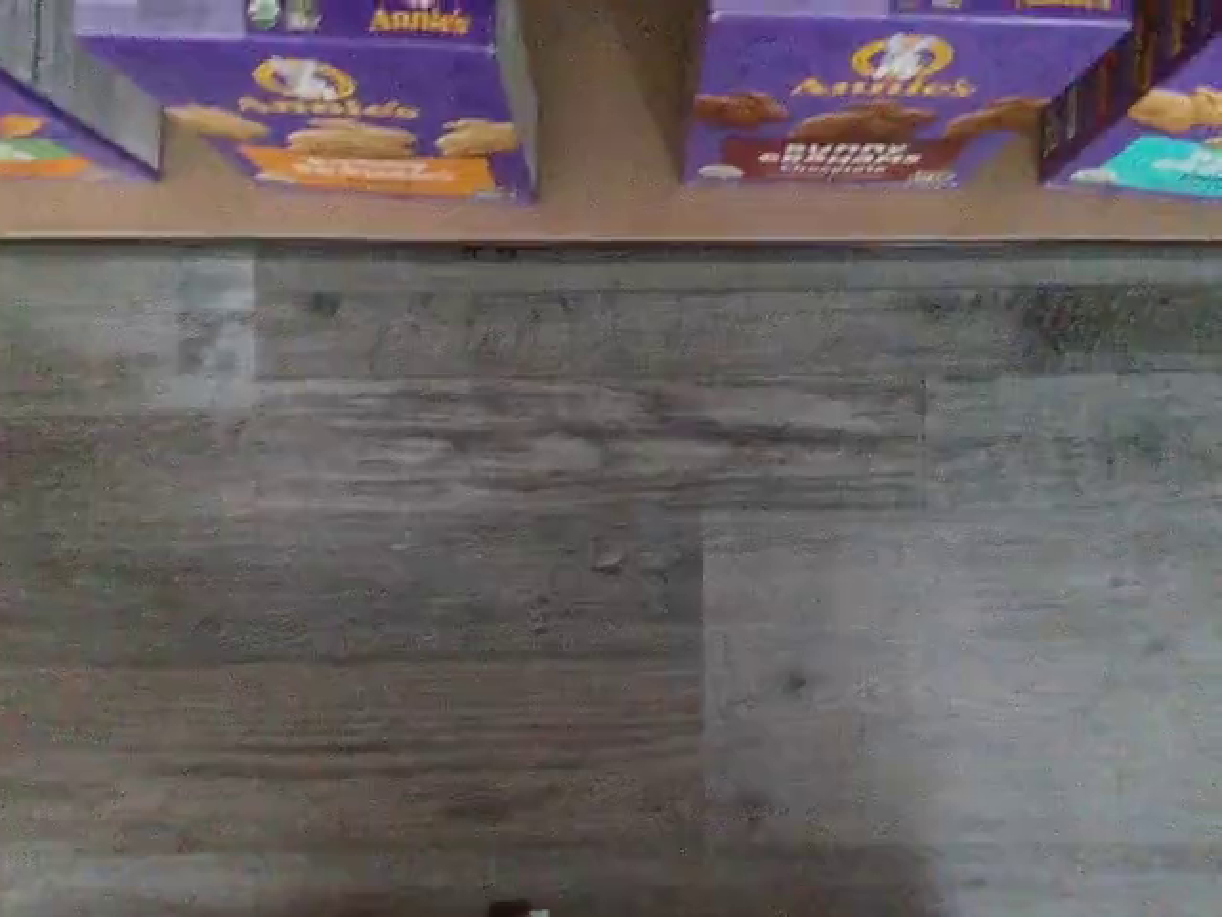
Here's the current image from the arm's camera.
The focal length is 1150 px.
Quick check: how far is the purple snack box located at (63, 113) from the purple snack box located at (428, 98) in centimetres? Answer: 16.4
